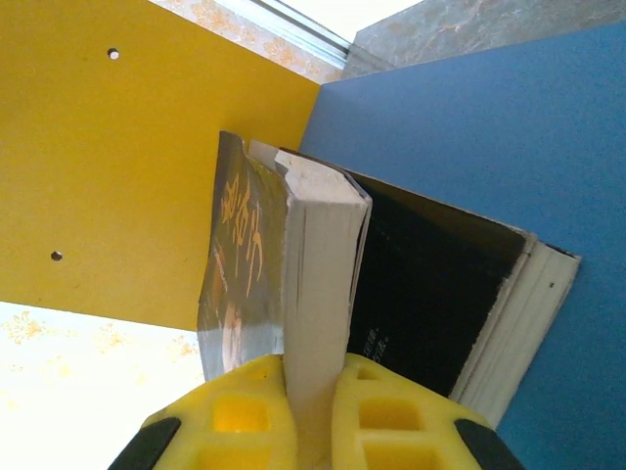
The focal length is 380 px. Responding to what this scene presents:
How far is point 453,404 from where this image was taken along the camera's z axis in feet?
0.223

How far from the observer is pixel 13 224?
22.5cm

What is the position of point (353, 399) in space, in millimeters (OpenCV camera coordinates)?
(7, 31, 70)

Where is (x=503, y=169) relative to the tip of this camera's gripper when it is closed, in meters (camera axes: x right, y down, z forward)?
(0.056, -0.054, 0.021)

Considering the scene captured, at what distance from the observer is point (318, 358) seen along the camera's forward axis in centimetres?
7.2

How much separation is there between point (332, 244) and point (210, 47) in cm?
22.1

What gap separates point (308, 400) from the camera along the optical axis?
0.074 meters

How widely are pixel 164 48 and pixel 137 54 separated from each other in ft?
0.053

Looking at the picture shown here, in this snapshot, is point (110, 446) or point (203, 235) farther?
point (110, 446)

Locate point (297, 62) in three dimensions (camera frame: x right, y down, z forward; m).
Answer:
(-0.034, -0.298, 0.670)

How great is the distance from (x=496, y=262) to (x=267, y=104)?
0.703ft

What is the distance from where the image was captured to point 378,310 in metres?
0.109

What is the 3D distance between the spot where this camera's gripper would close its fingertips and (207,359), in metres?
0.152

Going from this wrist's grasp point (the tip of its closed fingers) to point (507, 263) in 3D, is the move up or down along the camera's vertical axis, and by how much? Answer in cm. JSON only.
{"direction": "up", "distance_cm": 2.8}

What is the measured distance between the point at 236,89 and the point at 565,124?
20.3 centimetres

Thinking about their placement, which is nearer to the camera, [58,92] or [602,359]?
[602,359]

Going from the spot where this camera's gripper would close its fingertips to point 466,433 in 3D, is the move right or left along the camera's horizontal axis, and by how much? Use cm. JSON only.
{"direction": "right", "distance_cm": 2.3}

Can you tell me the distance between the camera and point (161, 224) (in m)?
0.256

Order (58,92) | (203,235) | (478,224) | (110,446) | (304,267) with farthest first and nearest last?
(110,446) → (203,235) → (58,92) → (478,224) → (304,267)

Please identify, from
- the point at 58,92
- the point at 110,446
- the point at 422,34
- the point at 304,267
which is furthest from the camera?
the point at 110,446

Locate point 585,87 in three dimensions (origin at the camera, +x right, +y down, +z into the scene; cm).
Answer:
(7.0, -3.7, 9.8)

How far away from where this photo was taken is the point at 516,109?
115 millimetres

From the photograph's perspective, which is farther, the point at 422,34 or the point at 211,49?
the point at 422,34

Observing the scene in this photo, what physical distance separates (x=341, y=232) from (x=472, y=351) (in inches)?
1.76

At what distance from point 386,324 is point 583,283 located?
4.8cm

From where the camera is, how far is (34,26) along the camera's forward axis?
0.206 m

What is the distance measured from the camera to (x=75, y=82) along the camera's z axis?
0.718 ft
